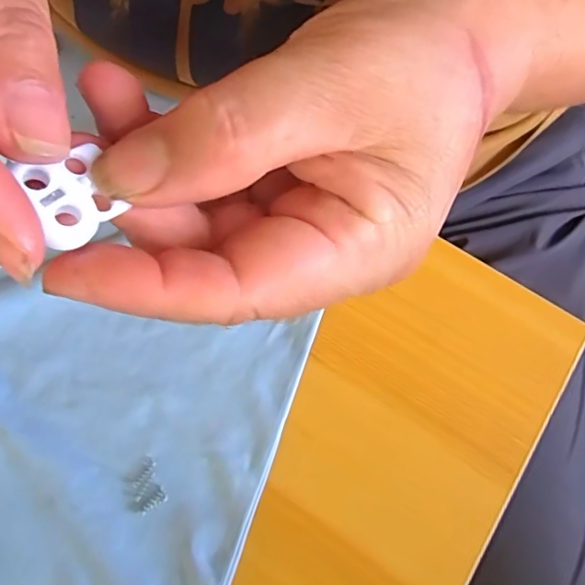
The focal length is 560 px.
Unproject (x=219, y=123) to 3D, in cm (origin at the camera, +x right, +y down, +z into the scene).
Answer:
(-1.5, -3.5, 11.3)

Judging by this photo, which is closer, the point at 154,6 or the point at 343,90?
the point at 343,90

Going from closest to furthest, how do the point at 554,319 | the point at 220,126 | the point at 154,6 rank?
the point at 220,126
the point at 154,6
the point at 554,319

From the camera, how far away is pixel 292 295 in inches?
4.84

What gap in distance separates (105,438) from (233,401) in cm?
5.0

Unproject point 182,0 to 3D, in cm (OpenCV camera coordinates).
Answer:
(-4.1, -10.8, 19.3)

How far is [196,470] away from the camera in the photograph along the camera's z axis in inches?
8.25

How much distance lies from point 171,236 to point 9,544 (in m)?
0.143

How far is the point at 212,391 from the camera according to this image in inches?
8.58

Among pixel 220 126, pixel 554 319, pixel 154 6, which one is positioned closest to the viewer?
pixel 220 126

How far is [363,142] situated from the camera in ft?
0.407

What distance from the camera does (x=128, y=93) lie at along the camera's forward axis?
12.7 cm

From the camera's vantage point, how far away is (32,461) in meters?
0.203

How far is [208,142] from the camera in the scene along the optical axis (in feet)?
0.373

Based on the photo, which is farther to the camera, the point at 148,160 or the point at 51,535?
the point at 51,535

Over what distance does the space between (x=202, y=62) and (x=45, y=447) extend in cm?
15.7

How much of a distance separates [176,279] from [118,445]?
0.119 metres

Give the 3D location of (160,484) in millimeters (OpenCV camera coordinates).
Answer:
(-49, 69, 208)

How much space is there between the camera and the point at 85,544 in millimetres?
200

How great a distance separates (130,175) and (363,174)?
2.02 inches

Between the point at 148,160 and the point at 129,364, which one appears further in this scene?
the point at 129,364

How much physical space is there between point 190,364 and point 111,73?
0.124m

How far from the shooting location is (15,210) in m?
0.098
